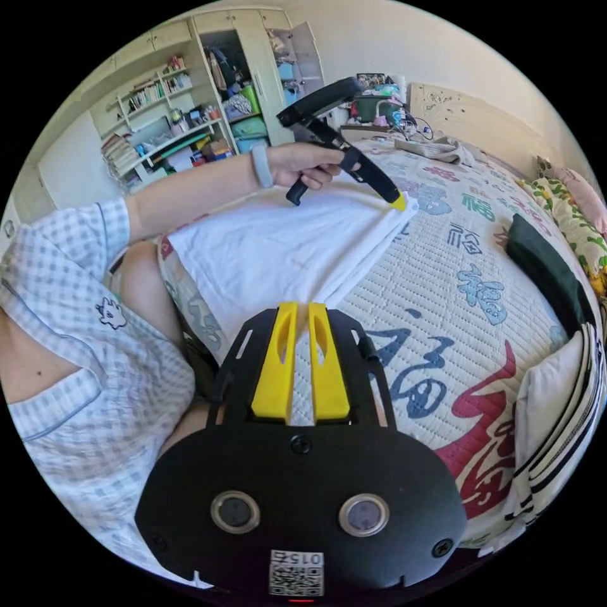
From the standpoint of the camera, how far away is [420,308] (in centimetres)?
17.2

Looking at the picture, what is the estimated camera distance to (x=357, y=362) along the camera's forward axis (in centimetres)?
7.5

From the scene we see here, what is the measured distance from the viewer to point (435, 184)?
31.5cm

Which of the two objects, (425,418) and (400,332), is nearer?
(425,418)

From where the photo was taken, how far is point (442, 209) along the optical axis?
0.820ft

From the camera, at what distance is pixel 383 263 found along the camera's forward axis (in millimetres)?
214

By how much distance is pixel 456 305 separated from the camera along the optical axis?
162 millimetres

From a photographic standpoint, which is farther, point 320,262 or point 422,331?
point 320,262

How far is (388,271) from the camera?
0.680 ft

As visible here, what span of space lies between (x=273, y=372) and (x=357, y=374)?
0.118 feet

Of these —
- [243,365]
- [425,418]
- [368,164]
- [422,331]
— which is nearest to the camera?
[243,365]

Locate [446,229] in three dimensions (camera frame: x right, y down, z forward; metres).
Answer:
(0.236, -0.128, 0.222)

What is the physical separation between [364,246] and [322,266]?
0.06m

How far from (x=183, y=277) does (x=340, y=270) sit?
0.28 meters

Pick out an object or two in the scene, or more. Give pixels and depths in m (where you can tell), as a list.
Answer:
- shirt (285, 246)
- quilt (454, 303): 0.163 m

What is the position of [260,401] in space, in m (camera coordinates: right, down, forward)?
(-0.017, 0.036, 0.061)

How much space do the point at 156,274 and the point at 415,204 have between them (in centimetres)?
59.5

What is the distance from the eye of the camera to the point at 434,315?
163mm
